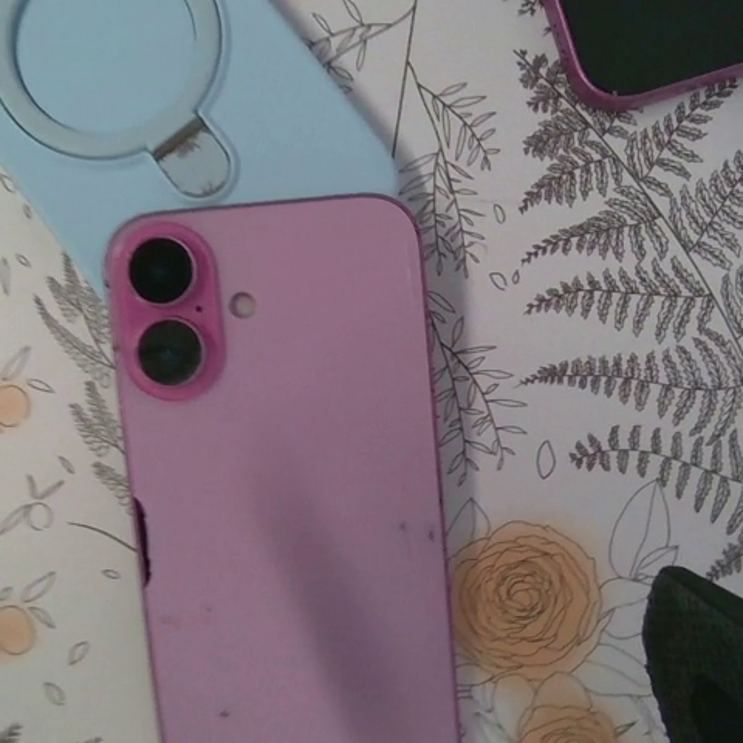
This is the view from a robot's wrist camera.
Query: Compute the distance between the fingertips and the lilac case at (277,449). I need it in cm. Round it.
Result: 6 centimetres
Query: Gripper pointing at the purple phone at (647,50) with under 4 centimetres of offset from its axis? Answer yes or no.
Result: No
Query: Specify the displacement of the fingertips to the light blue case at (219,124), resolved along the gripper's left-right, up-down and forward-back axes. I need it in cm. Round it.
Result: Left: 3 centimetres, then up: 6 centimetres, then forward: 9 centimetres
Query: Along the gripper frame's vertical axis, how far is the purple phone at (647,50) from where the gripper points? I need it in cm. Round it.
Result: Up: 7 centimetres
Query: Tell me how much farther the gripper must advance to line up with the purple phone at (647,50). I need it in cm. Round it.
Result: 11 centimetres
